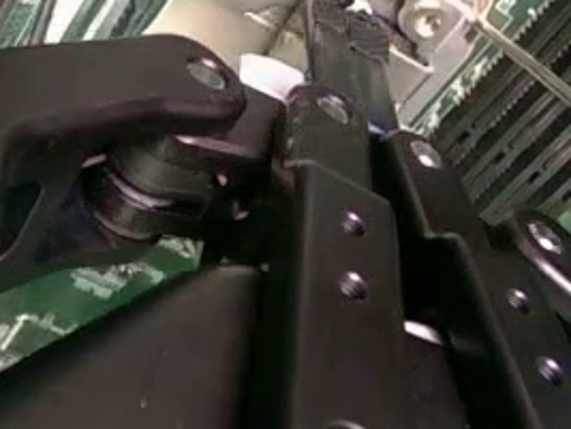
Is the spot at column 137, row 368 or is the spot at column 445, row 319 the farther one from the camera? The spot at column 445, row 319.
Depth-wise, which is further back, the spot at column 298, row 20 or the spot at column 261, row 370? The spot at column 298, row 20.
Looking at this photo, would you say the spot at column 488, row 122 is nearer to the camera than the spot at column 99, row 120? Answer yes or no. No.
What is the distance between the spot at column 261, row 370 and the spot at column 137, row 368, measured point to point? Roughly 1.1 centimetres.
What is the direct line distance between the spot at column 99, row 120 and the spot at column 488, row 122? Roughly 10.7 centimetres.
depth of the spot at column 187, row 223 Roughly 11.3 centimetres.
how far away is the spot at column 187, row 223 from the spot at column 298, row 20 Roughly 5.8 centimetres.
